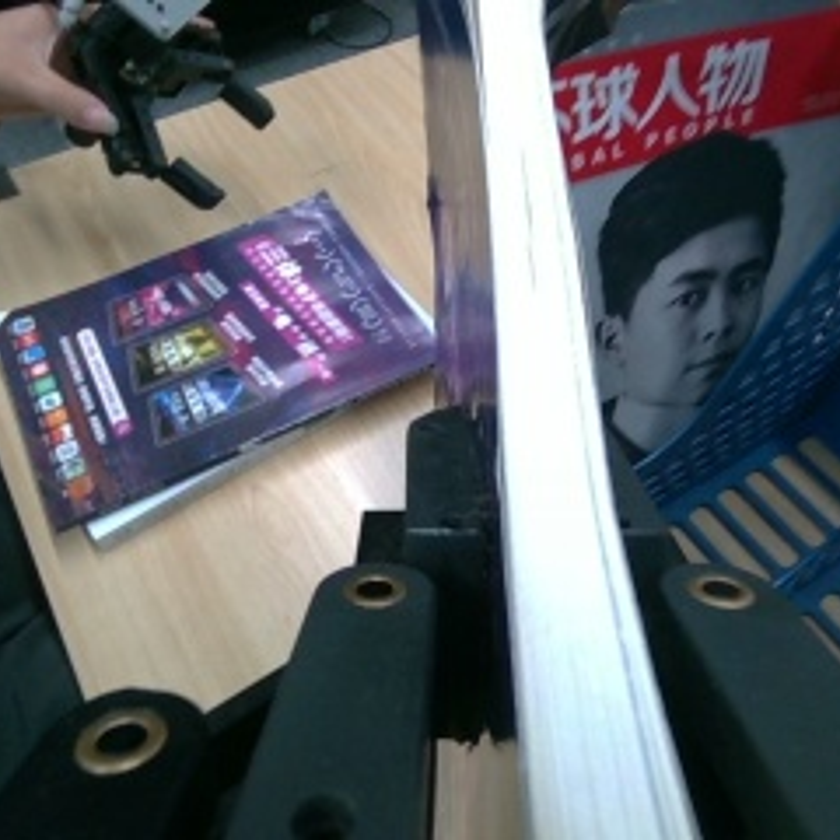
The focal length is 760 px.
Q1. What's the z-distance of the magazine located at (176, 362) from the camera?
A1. Its depth is about 50 centimetres.

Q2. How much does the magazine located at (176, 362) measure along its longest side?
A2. I make the magazine located at (176, 362) about 26 centimetres.

